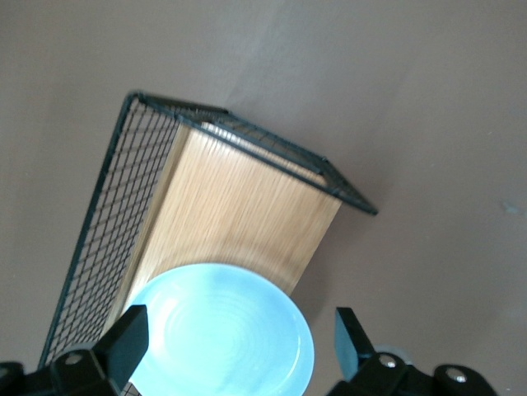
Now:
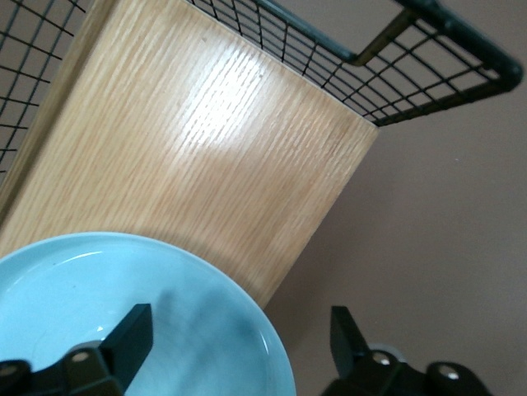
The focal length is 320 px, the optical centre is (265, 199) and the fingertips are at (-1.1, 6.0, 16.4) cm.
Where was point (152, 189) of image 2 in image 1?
[220, 234]
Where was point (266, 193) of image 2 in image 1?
[284, 232]
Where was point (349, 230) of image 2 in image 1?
[351, 225]
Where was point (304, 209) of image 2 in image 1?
[307, 239]
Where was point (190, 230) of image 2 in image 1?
[244, 254]
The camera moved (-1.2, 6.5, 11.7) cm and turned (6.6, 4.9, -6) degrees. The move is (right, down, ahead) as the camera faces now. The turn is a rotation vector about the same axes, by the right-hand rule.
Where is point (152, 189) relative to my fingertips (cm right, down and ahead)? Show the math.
Same point in image 1: (220, 234)
Lens distortion: small
Without the rotation = (220, 234) rotated by (-6.6, -4.9, 6) degrees = (185, 266)
Disparity in y = 266 - 189 = 77 px
Pixels from centre = 266 - 199 = 67 px
Depth = (focal length * move down - pixels from centre * move ahead) / disparity = (320 * 6.5 - 67 * 11.7) / 77 = (2080 - 783.9) / 77 = 1296.1 / 77 = 16.8 cm
Right of the camera = (x - centre x) * depth / focal length = (152 - 265) * 16.8 / 320 = -5.9 cm
Down from the camera = (y - centre y) * depth / focal length = (189 - 199) * 16.8 / 320 = -0.5 cm
From the fingertips = (right, down, depth) - fingertips = (-5.9, -0.5, 16.8) - (-1.1, 6.0, 16.4) = (-4.8, -6.5, 0.4) cm
Between the fingers? no
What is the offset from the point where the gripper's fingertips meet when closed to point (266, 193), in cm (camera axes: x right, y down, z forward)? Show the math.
Same point in image 1: (284, 232)
Lens distortion: small
Without the rotation = (284, 232) rotated by (-6.6, -4.9, 6) degrees = (251, 270)
Disparity in y = 270 - 193 = 77 px
Pixels from centre = 270 - 199 = 71 px
Depth = (focal length * move down - pixels from centre * move ahead) / disparity = (320 * 6.5 - 71 * 11.7) / 77 = (2080 - 830.7) / 77 = 1249.3 / 77 = 16.2 cm
Right of the camera = (x - centre x) * depth / focal length = (266 - 265) * 16.2 / 320 = 0.1 cm
Down from the camera = (y - centre y) * depth / focal length = (193 - 199) * 16.2 / 320 = -0.3 cm
From the fingertips = (right, down, depth) - fingertips = (0.1, -0.3, 16.2) - (-1.1, 6.0, 16.4) = (1.2, -6.3, -0.2) cm
Between the fingers? no
